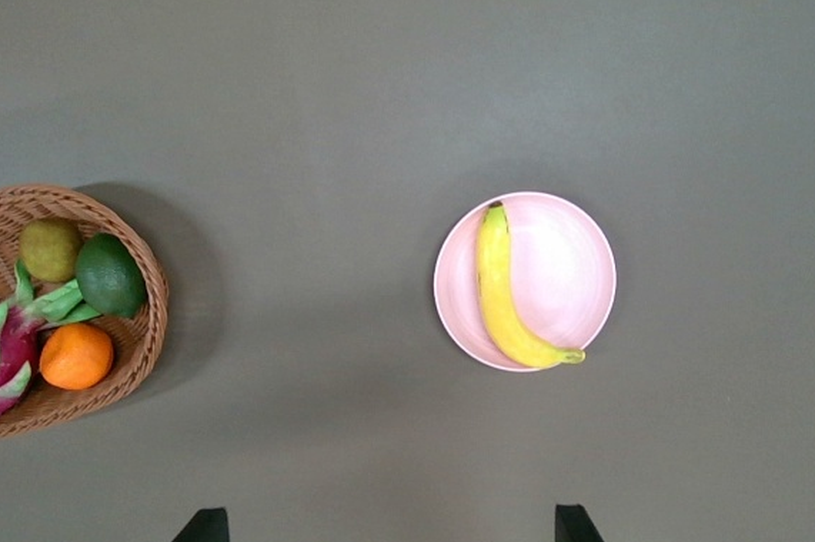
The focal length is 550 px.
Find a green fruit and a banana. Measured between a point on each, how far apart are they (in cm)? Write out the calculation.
Green fruit: pixel (113, 287), depth ≈ 55.9 cm
Banana: pixel (508, 333), depth ≈ 59.4 cm
Gap in the image plane ≈ 41.0 cm
Depth gap = 59.4 − 55.9 = 3.5 cm
Straight-line distance = √(gap in the image plane² + depth gap²) = √(41.0² + 3.5²) = 41.1 cm
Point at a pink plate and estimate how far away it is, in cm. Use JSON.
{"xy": [563, 263], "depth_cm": 61.5}
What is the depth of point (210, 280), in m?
0.633
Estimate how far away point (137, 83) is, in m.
0.590
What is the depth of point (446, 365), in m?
0.649
